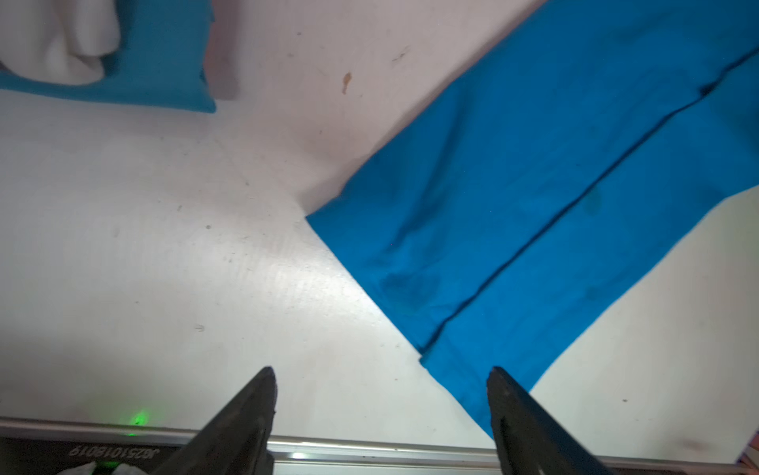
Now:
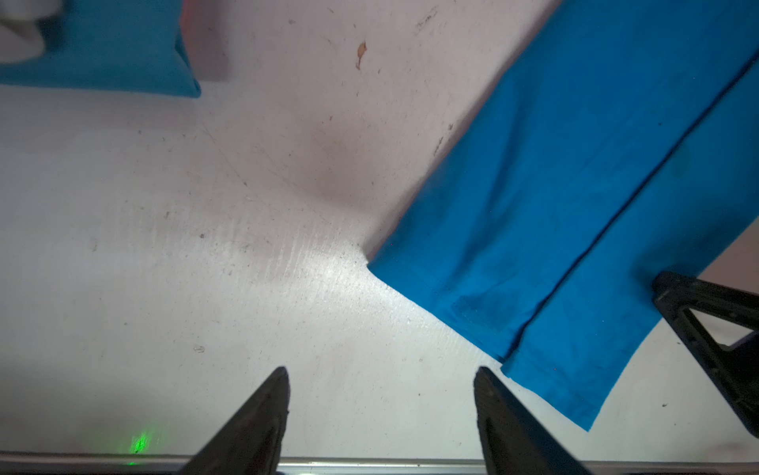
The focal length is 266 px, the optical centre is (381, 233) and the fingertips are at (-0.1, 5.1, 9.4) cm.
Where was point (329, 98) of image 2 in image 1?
[320, 116]
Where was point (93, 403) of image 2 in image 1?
[100, 375]
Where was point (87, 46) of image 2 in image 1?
[133, 74]
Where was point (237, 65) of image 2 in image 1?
[245, 86]
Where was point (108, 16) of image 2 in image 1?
[151, 52]
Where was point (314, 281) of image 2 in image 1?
[303, 270]
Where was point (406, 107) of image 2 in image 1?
[383, 124]
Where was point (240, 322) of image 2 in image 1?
[237, 305]
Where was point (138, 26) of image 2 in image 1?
[173, 60]
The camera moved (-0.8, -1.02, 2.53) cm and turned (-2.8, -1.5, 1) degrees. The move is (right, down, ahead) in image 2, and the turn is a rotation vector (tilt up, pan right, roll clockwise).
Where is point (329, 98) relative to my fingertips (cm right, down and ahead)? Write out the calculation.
In image 1: (320, 116)
Lens distortion: small
Corrected for the turn = (320, 116) rotated by (2.8, 1.5, -1) degrees = (324, 102)
Shift in x = 324 - 329 = -5 px, too small to triangulate
Depth by eye ≈ 12.6 cm
Right of the camera ≈ -2.4 cm
Down from the camera ≈ -5.9 cm
Offset = (right, down, depth) - fingertips = (-2.4, -5.9, 12.6) - (-0.1, 5.1, 9.4) = (-2.3, -11.0, 3.2) cm
Between the fingers? no
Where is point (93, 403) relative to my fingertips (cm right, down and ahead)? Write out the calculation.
In image 1: (100, 375)
Lens distortion: small
Corrected for the turn = (100, 375) rotated by (2.8, 1.5, -1) degrees = (123, 360)
Shift in y = 360 - 403 = -43 px
Pixels from centre = 360 - 233 = 127 px
Depth = (focal length · move down - pixels from centre · move ahead) / shift = (266 · (-1.02) - 127 · 2.53) / (-43) = (-271.32 - 321.31) / (-43) = -592.63 / (-43) = 13.8 cm
Right of the camera ≈ -15.0 cm
Down from the camera ≈ 8.3 cm
Offset = (right, down, depth) - fingertips = (-15.0, 8.3, 13.8) - (-0.1, 5.1, 9.4) = (-14.9, 3.2, 4.4) cm
Between the fingers? no
